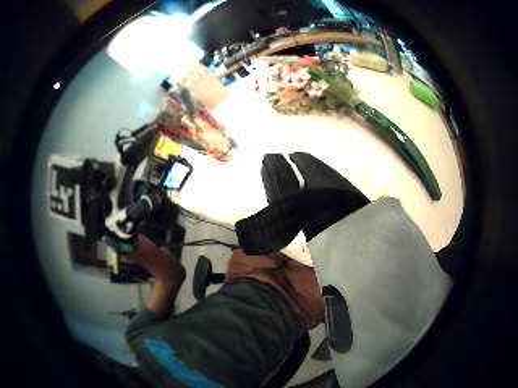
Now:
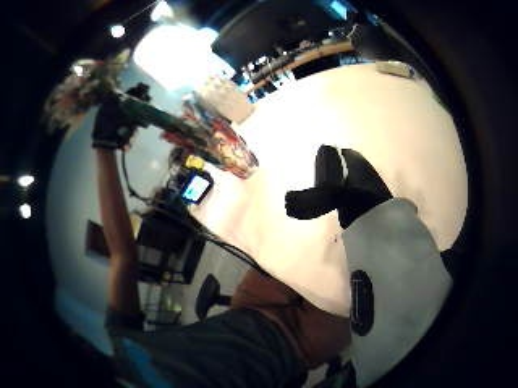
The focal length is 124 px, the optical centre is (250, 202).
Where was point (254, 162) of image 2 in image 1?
[234, 146]
